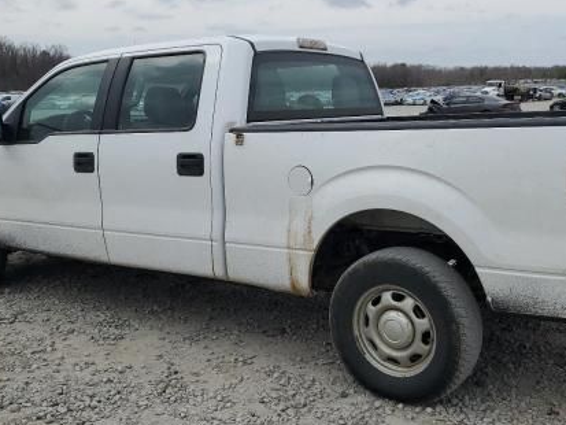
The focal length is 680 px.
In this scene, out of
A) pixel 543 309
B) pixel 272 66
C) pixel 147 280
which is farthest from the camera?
pixel 147 280

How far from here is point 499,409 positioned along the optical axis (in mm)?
3524

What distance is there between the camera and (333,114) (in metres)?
4.99

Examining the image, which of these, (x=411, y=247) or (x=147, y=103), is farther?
(x=147, y=103)

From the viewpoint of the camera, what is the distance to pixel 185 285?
229 inches

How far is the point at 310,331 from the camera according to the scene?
4.77 m

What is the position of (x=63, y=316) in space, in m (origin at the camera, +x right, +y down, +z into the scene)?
(-1.65, 0.78, 5.28)

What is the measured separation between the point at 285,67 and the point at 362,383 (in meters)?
2.17

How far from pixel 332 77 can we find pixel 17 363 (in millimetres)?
2922

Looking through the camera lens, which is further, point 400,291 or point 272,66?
point 272,66

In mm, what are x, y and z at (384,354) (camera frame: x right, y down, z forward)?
(542, 757, 3600)

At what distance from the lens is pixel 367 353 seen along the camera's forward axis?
3.65 metres

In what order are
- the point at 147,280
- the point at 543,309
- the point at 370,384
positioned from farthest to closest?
the point at 147,280, the point at 370,384, the point at 543,309

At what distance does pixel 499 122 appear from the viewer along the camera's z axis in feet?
10.2

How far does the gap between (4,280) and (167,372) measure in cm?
268

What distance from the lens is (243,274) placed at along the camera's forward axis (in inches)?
163

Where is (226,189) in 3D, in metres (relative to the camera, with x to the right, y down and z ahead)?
(-0.33, -0.13, 4.11)

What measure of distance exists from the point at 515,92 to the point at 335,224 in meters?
62.5

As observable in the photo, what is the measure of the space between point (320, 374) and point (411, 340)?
0.79 metres

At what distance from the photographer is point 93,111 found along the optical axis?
4.86 m

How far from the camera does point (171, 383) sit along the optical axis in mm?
4020

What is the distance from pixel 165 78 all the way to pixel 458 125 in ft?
6.98

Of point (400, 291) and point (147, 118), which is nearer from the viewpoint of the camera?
point (400, 291)
